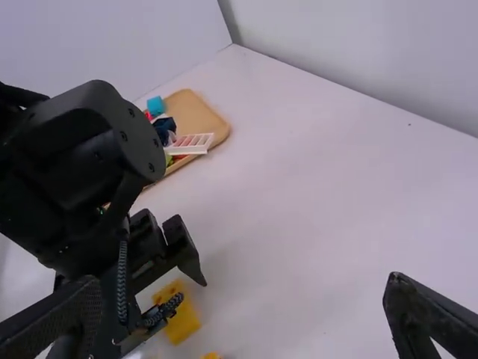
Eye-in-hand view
In the gripper's forward direction, the gap from the tips to the yellow block seen at column 184, row 323 measures 13.0 centimeters.
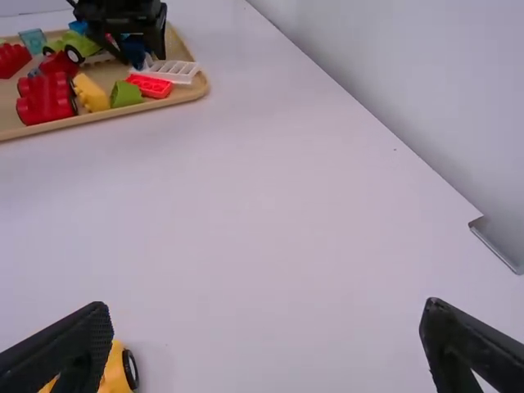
In the gripper's forward direction, the gap from the tips to the yellow block seen at column 92, row 96 measures 34.9 centimeters.
